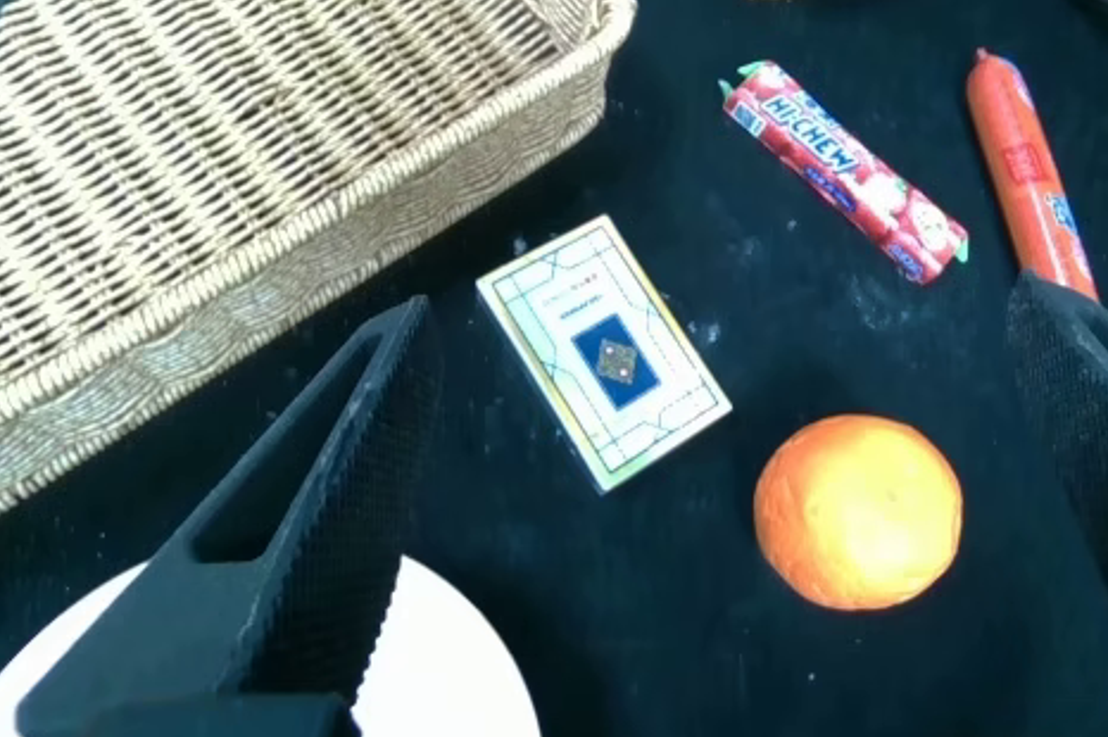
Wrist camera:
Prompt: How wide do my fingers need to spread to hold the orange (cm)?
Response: Around 7.1cm.

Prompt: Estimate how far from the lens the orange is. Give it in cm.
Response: Around 25.2cm.

